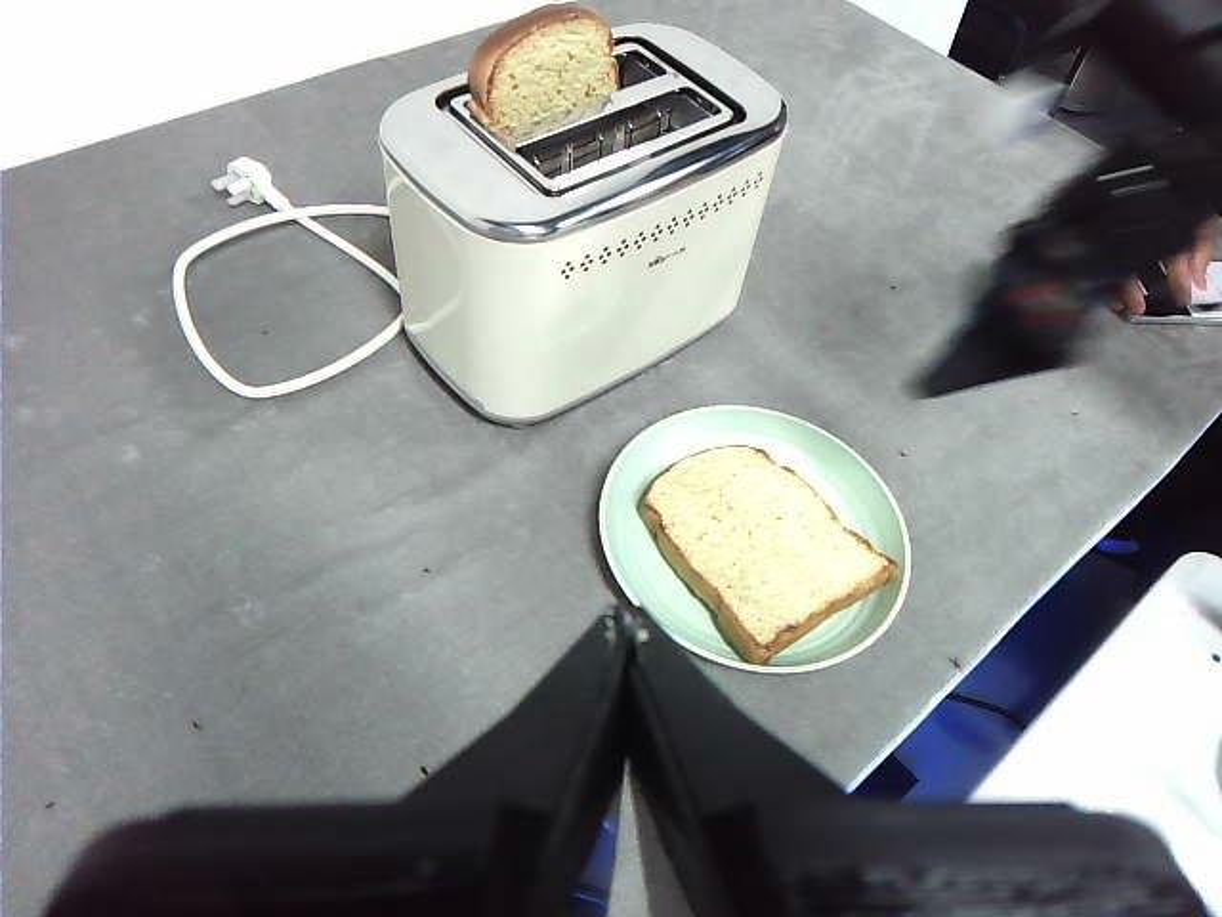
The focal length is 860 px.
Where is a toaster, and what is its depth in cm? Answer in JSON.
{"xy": [575, 268], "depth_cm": 49.5}
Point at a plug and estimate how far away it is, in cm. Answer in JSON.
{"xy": [245, 182], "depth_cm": 70.6}
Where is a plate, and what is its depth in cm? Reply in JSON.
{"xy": [640, 469], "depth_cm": 58.7}
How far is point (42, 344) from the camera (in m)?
0.611
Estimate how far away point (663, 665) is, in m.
0.107
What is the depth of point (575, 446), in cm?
60.4
